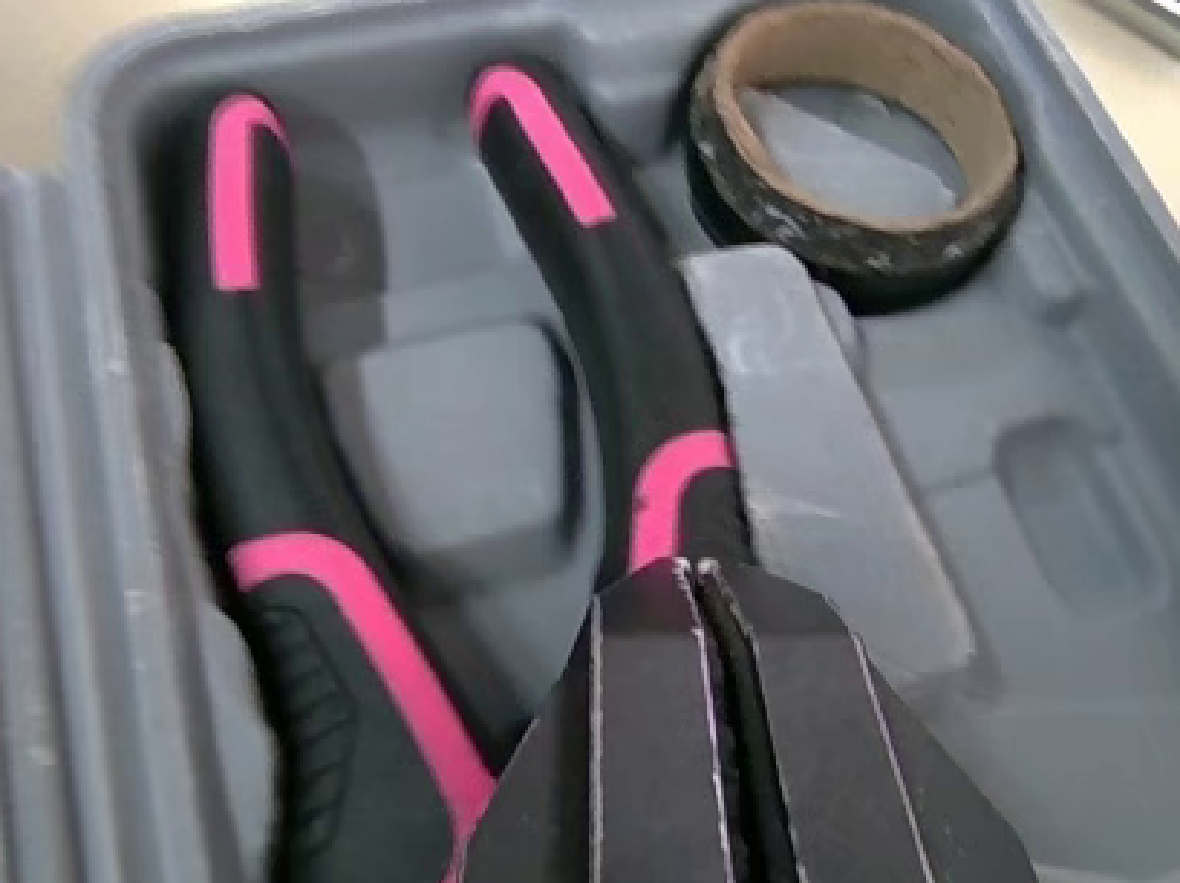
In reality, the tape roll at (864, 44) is 0.041 m wide.
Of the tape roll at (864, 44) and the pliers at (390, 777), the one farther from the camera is the tape roll.
